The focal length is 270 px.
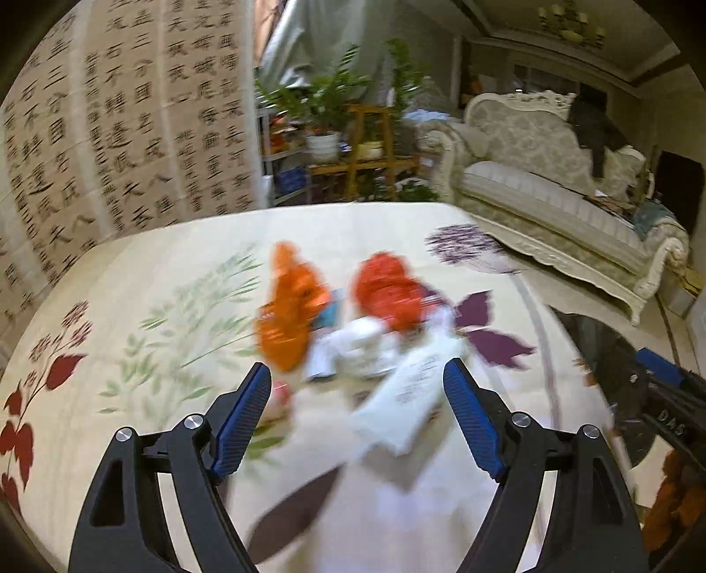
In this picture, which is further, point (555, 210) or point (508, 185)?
point (508, 185)

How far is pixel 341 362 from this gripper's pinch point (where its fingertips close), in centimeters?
5.7

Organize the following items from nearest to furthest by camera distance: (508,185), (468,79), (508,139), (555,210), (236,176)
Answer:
(236,176)
(555,210)
(508,185)
(508,139)
(468,79)

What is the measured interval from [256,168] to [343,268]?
2.944 ft

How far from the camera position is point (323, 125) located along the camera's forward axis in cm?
108.1

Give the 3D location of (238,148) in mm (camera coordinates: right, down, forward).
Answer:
(-445, -559, 845)

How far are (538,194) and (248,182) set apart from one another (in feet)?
4.807

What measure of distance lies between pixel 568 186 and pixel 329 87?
1716 mm

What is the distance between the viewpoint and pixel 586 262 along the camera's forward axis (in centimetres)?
114.2

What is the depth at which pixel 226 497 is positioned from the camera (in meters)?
0.118

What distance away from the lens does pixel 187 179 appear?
0.744m

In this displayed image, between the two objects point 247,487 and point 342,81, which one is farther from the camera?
point 342,81

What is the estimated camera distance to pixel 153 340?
20.7 cm

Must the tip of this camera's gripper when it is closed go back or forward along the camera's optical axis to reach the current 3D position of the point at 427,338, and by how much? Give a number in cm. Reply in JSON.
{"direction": "forward", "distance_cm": 5.5}

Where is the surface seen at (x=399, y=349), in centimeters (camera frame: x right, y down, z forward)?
(3.0, 3.7, 18.4)

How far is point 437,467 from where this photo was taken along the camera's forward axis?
14.0 centimetres

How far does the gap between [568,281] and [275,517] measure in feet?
6.025

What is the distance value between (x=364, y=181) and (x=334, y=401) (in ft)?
4.346

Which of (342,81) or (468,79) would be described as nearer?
(342,81)

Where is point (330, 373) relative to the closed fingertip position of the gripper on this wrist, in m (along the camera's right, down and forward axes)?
(-0.018, 0.020, 0.054)

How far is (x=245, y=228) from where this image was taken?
0.372m

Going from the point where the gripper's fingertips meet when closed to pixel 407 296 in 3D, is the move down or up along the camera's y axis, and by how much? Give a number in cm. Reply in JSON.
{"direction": "up", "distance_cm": 3.4}

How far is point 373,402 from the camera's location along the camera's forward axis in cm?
15.2

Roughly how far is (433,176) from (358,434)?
66.53 inches

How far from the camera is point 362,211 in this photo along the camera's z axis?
0.409 m

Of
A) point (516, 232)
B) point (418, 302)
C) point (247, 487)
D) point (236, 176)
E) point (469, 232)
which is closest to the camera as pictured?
point (247, 487)

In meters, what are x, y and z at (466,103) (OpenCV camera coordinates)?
(1.964, -3.445, 3.639)
